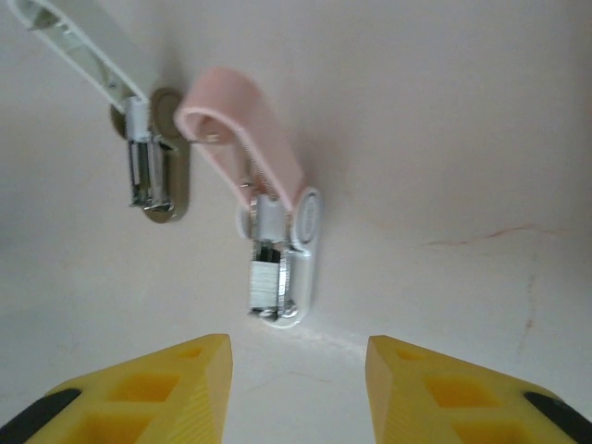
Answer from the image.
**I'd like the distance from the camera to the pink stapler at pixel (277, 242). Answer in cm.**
14.5

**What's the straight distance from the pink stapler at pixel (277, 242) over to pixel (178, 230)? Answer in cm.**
7.3

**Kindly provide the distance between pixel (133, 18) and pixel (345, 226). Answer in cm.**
15.6

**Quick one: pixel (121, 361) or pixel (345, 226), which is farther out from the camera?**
pixel (121, 361)

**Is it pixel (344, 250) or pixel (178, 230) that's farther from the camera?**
pixel (178, 230)

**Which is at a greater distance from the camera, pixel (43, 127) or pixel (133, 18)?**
pixel (43, 127)

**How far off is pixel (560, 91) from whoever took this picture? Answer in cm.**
11.8

